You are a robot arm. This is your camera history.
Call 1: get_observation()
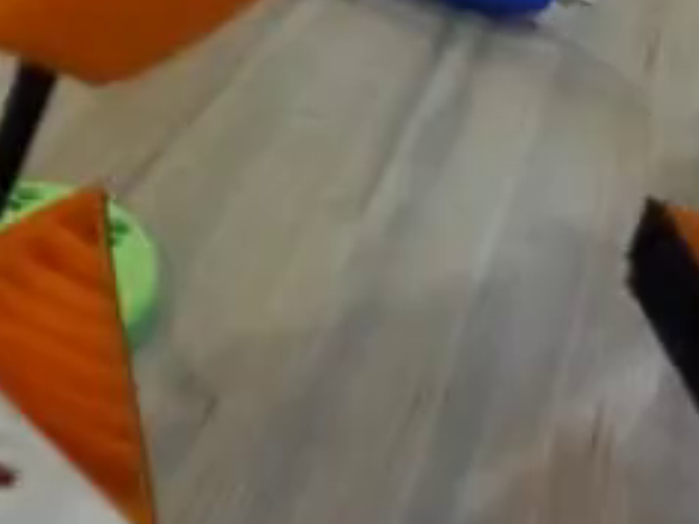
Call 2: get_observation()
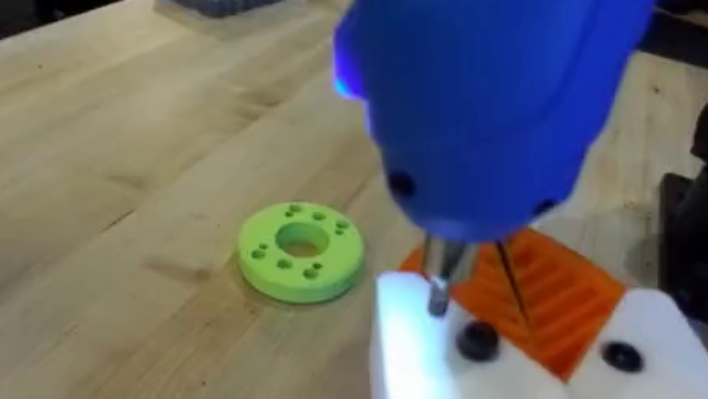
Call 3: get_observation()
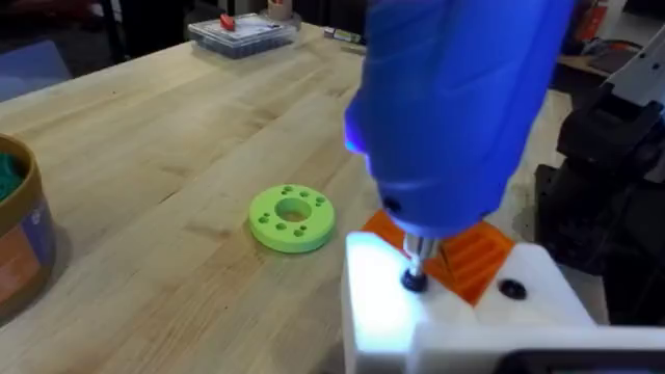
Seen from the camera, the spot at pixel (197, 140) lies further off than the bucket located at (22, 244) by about 23.9 cm.
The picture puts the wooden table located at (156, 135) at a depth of 50.0 cm.
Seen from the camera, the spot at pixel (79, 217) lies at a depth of 36.9 cm.
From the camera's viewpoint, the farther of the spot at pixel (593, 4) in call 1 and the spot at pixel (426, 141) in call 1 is the spot at pixel (593, 4) in call 1.
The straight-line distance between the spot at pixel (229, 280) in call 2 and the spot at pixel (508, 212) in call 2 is 30.8 cm.
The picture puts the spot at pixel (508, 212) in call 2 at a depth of 9.5 cm.
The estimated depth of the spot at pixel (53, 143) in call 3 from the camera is 45.7 cm.
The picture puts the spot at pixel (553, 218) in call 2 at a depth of 48.5 cm.
